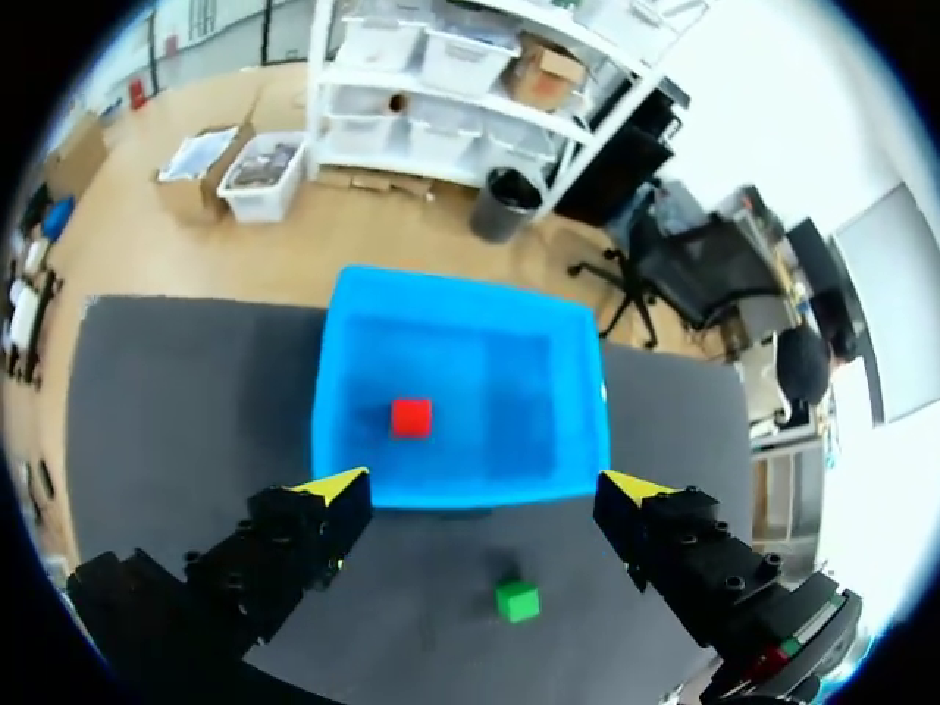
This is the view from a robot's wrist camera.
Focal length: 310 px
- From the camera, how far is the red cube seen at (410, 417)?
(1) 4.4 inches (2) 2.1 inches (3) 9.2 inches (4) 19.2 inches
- (3) 9.2 inches
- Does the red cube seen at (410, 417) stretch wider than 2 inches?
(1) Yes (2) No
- (2) No
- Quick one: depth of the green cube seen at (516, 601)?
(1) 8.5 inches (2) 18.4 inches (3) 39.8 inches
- (1) 8.5 inches
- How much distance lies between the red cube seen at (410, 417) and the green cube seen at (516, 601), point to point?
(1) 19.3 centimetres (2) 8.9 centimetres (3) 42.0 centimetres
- (1) 19.3 centimetres
